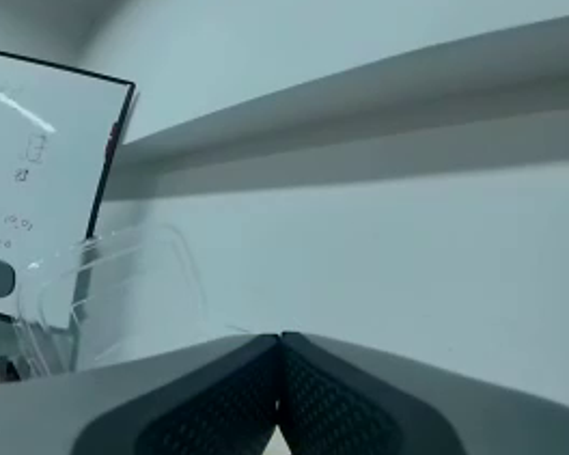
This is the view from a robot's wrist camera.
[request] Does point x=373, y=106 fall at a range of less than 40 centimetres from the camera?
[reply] No
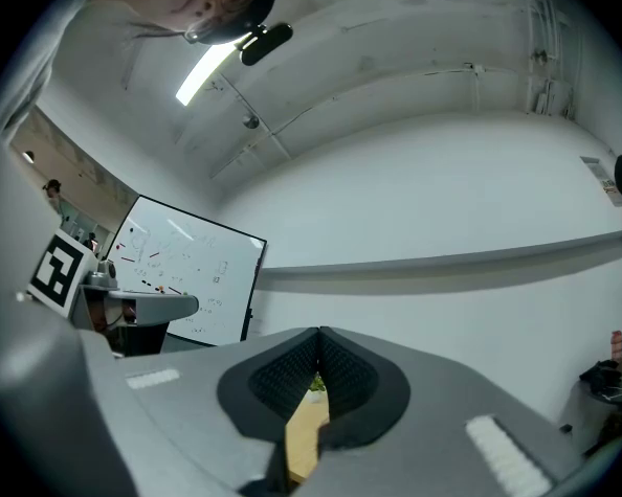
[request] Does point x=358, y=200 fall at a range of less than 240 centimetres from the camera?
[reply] Yes
